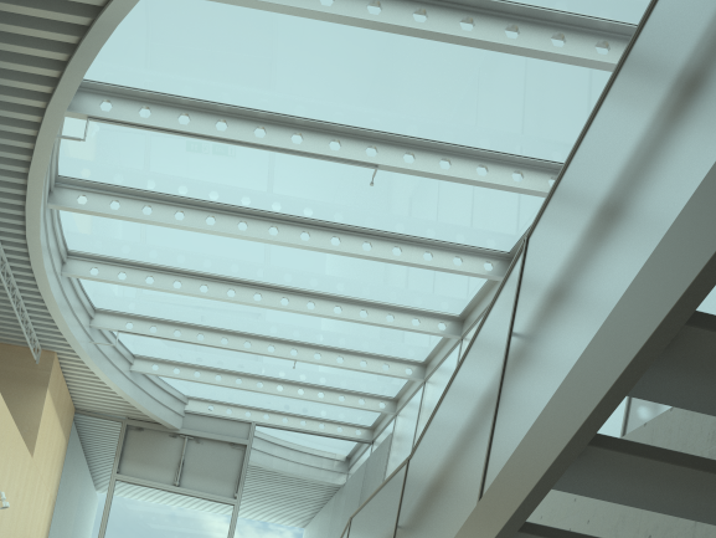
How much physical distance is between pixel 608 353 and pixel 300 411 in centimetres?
1437

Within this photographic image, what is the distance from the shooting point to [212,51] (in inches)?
333

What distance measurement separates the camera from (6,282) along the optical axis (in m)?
11.3

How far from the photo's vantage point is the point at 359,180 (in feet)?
32.8

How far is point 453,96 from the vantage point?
8.71 m

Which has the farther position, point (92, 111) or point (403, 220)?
point (403, 220)

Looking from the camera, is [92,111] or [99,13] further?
[92,111]

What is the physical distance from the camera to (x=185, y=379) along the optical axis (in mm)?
15319

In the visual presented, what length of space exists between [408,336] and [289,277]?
196 centimetres

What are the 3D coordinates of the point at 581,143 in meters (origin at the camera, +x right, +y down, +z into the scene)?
(0.69, -0.35, 3.71)

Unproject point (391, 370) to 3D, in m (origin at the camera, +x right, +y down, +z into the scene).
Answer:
(0.45, 1.24, 14.09)

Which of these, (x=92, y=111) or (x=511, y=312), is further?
(x=92, y=111)

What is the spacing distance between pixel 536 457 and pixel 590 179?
34.0 inches

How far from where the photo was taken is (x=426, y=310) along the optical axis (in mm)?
12516

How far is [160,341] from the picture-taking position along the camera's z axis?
14552 mm

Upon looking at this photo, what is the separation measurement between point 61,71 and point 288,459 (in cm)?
993

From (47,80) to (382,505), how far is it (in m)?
4.23

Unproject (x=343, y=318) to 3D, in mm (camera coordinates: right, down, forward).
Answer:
(-158, 526, 12394)

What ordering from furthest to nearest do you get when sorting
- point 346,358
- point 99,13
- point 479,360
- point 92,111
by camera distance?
point 346,358, point 92,111, point 99,13, point 479,360

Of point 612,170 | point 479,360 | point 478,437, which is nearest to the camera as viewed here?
point 612,170

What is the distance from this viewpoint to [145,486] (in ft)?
53.4

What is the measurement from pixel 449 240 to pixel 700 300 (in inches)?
331

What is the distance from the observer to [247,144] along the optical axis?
912 centimetres
